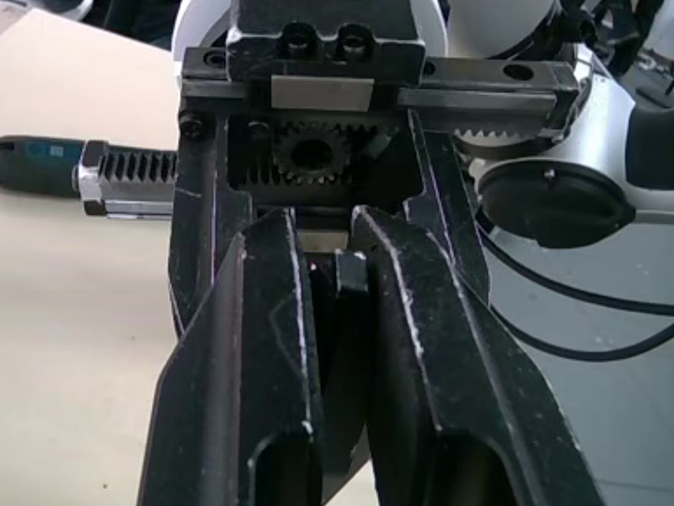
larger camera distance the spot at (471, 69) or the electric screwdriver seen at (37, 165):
electric screwdriver seen at (37, 165)
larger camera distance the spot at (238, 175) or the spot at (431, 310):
spot at (238, 175)
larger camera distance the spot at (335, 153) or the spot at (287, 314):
spot at (335, 153)
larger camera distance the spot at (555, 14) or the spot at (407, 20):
spot at (555, 14)
